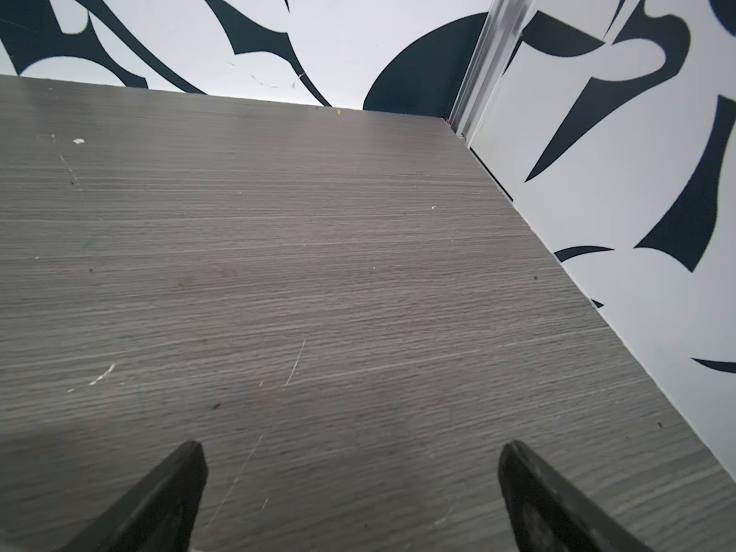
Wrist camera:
Please report the distance between the lens and the surface at <630, 378>. (in cm) -> 22.2cm
I'd like the distance from the camera to the surface at <273, 508>. (in cm) -> 12.9cm
How far back from the lens is the surface at <325, 507>? (in cm) -> 13.4cm
Tell me the distance between the camera and the surface at <504, 147>. (in cm) -> 43.3cm
